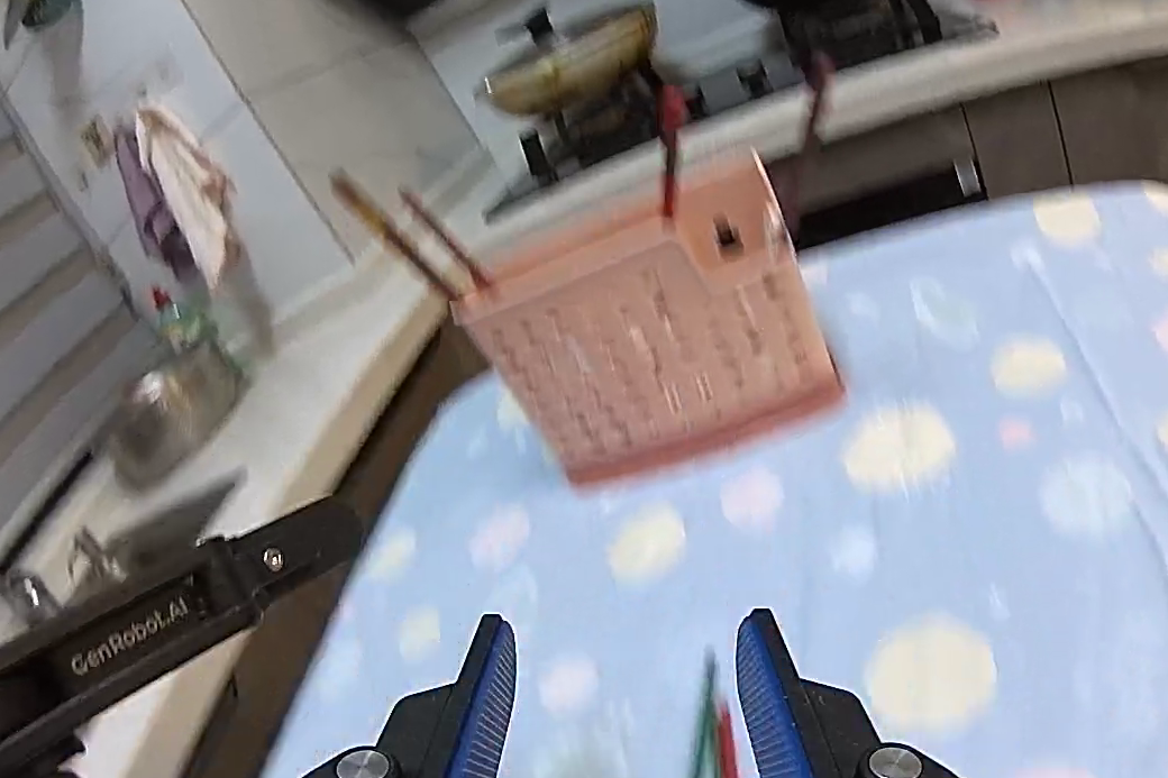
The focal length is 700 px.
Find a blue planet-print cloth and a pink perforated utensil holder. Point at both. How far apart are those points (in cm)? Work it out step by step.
Blue planet-print cloth: pixel (1110, 525), depth ≈ 25.1 cm
Pink perforated utensil holder: pixel (648, 338), depth ≈ 37.2 cm
Offset in the image plane ≈ 22.1 cm
Depth offset = 37.2 - 25.1 = 12.1 cm
Straight-line distance = √(offset in the image plane² + depth offset²) = √(22.1² + 12.1²) = 25.2 cm
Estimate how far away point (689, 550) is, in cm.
36.7
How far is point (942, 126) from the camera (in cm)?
67.8
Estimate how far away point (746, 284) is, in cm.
35.0
